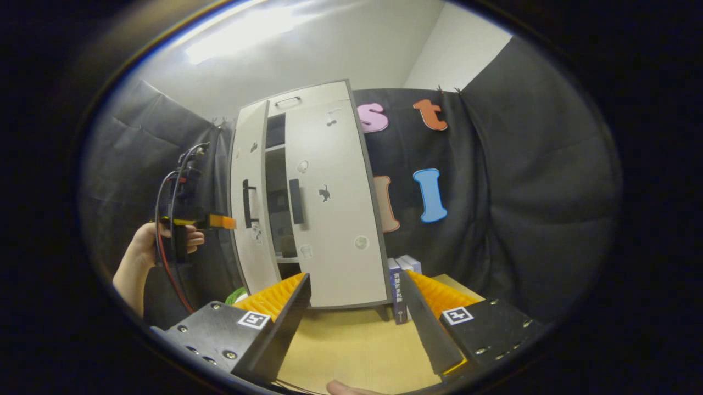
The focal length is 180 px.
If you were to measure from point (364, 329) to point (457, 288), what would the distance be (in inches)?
19.28

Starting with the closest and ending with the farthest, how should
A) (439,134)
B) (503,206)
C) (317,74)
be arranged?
(503,206) < (439,134) < (317,74)

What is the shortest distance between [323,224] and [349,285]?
235 millimetres

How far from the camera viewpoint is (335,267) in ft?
1.676

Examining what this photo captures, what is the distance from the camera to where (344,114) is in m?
0.572

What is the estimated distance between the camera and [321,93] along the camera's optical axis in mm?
620

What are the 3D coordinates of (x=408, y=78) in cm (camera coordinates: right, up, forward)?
(73.1, 182.5, 168.4)

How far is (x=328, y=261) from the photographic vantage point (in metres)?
0.514

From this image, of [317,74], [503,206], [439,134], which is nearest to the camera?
[503,206]

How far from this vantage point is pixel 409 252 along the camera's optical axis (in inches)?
34.42

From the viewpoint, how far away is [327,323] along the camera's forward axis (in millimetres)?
514

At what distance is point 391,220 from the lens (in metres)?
0.884

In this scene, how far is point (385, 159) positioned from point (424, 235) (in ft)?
1.658

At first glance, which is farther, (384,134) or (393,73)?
(393,73)

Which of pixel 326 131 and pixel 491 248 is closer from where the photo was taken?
pixel 326 131

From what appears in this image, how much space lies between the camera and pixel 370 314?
558 mm

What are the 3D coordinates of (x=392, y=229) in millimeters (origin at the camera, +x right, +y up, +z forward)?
(210, -164, 882)

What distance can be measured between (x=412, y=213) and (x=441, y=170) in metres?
0.325

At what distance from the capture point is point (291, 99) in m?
0.618

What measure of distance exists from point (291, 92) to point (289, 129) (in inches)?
10.56

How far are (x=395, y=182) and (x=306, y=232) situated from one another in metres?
0.562

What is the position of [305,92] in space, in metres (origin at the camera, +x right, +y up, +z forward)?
(-0.208, 0.548, 0.624)
